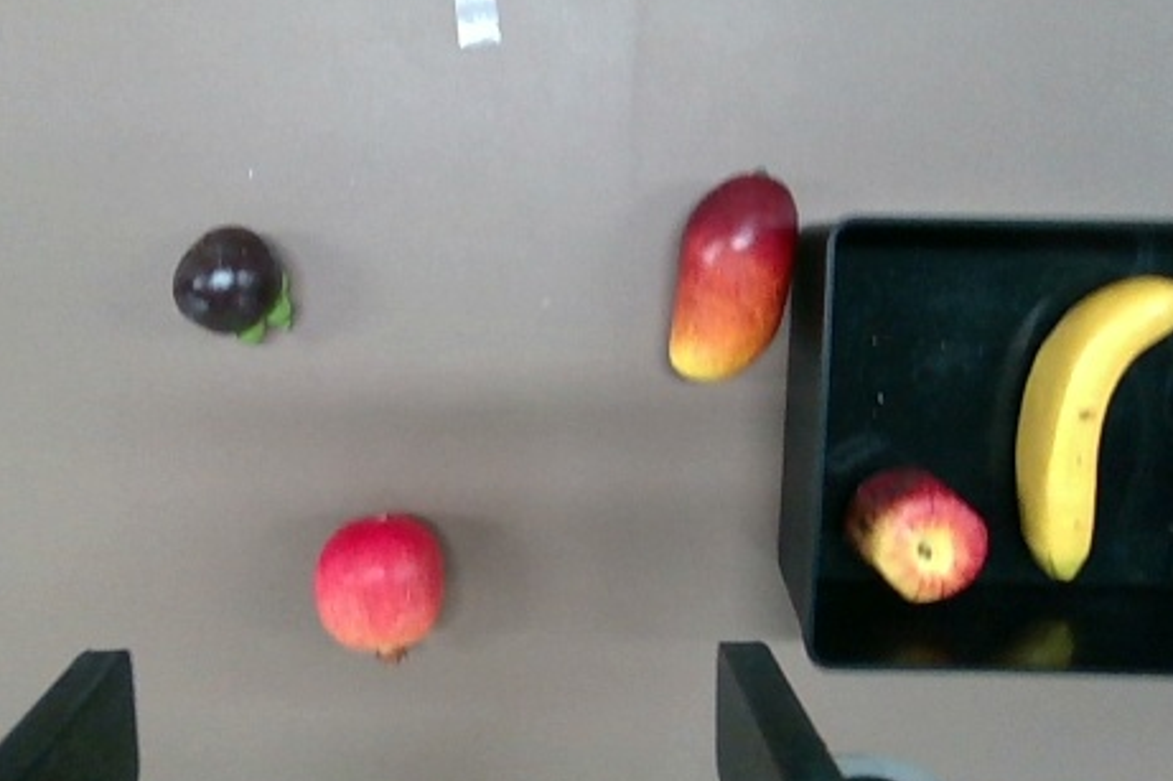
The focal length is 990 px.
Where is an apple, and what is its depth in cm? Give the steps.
Pixel: (912, 527)
Opposite edges: (879, 570), (955, 495)
Apparent size = sqrt((955 - 879)^2 + (570 - 495)^2) = 107 px
True size: about 6.0 cm
Depth = focal length * true size / apparent size = 990 * 6.0 / 107 = 55.5 cm
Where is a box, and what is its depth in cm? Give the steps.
Pixel: (924, 316)
Opposite edges: (1038, 669), (1044, 222)
Apparent size = sqrt((1044 - 1038)^2 + (669 - 222)^2) = 447 px
True size: about 25.2 cm
Depth = focal length * true size / apparent size = 990 * 25.2 / 447 = 55.8 cm
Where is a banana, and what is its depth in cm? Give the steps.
Pixel: (1077, 372)
Opposite edges: (1021, 522), (1168, 278)
Apparent size = sqrt((1168 - 1021)^2 + (522 - 278)^2) = 285 px
True size: about 16.3 cm
Depth = focal length * true size / apparent size = 990 * 16.3 / 285 = 56.6 cm
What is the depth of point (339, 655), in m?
0.628
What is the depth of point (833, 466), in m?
0.603
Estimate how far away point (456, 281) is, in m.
0.595
